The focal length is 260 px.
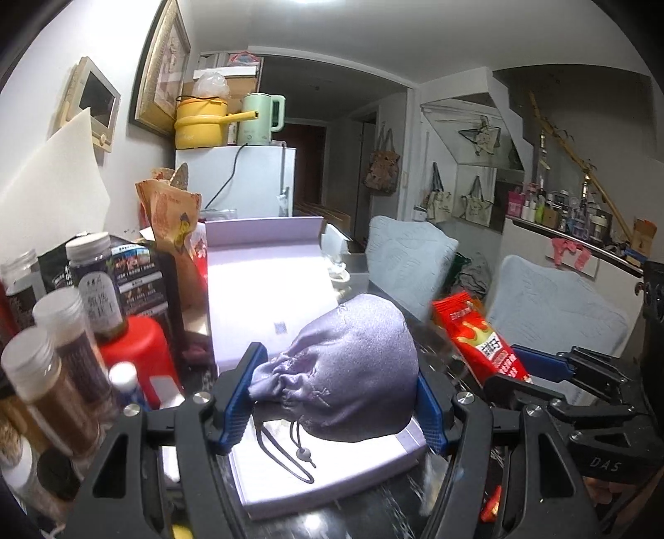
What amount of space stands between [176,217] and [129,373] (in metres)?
0.237

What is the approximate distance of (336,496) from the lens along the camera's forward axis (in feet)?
0.694

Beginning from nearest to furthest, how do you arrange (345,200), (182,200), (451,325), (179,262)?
(451,325) < (182,200) < (179,262) < (345,200)

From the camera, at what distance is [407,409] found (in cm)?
8.5

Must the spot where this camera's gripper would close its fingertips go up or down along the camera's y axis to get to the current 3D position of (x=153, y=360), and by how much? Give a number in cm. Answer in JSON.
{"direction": "down", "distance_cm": 5.7}

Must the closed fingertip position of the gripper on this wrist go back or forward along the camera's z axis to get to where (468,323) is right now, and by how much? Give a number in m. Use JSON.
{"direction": "forward", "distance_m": 0.021}

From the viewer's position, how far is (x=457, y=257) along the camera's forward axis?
2074 millimetres

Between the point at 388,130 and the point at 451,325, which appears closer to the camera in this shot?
the point at 451,325

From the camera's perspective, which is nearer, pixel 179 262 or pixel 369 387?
pixel 369 387

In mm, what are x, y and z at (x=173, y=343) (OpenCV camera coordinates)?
(-262, 104, 357)

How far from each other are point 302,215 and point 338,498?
4.331 feet

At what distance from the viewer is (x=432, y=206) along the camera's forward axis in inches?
78.46

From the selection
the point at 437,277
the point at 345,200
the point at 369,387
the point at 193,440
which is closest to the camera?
the point at 193,440

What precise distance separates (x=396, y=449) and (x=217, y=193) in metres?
1.021

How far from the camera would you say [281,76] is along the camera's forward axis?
5.633ft

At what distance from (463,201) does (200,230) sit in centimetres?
244.2

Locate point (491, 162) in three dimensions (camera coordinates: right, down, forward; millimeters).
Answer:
(1741, -1281, 2144)

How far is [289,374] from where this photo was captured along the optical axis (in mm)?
84

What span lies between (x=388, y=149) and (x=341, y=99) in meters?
0.918

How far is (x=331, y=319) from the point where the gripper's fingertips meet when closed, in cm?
3.8

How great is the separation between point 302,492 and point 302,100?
10.769 feet

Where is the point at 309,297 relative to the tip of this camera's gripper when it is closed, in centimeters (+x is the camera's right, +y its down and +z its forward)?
(-3.7, -0.5, 31.6)

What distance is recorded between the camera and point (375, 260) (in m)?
1.003

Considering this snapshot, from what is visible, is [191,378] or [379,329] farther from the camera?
[191,378]

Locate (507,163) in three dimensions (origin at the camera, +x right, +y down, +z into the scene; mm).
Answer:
(2053, -1354, 2194)

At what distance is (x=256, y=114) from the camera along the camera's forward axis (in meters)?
0.765

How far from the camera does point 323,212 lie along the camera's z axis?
1.444 meters
